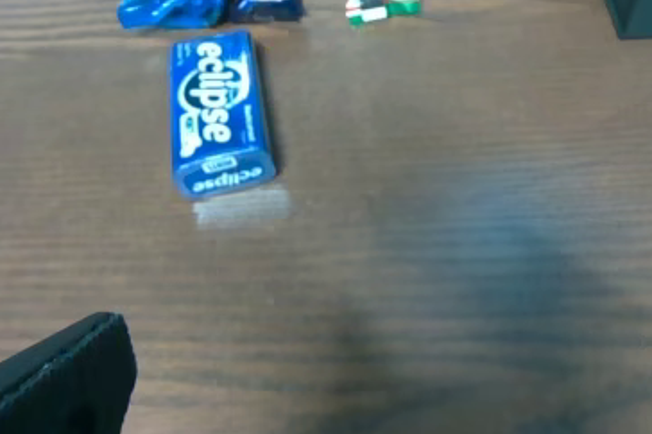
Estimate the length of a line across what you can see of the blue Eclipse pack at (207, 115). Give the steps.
True size ≈ 3.8 cm
Edges: (173, 121), (263, 106)
Size in the image = √((263 - 173)² + (121 - 106)²) = 91 px
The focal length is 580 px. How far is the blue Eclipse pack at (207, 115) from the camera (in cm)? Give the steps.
Distance = focal length × true size / size in the image = 580 × 3.8 / 91 = 24.2 cm
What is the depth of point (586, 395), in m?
0.194
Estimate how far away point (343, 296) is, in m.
0.219
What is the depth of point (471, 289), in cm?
21.8
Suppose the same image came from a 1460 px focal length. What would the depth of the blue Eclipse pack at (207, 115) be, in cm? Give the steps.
Distance = focal length × true size / size in the image = 1460 × 3.8 / 91 = 61.0 cm
